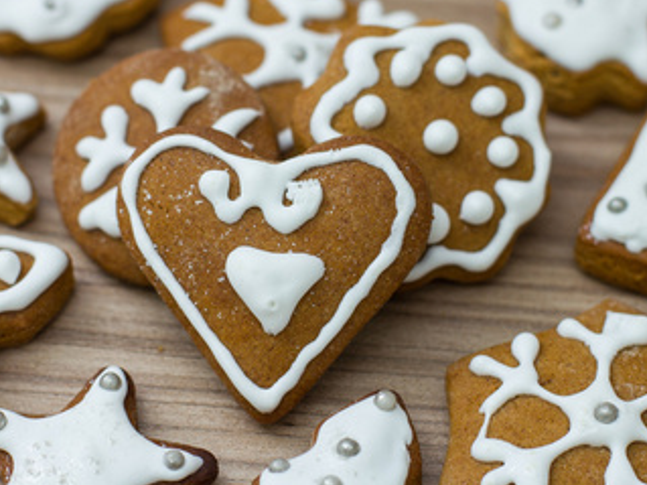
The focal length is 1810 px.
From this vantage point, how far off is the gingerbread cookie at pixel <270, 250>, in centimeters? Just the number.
35.9

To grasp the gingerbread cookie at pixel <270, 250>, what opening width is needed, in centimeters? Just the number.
5.8

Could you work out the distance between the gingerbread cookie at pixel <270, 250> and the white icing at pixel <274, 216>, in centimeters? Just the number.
0.7

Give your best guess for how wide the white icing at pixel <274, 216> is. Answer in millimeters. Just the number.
54

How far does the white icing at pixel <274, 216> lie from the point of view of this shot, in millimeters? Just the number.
361

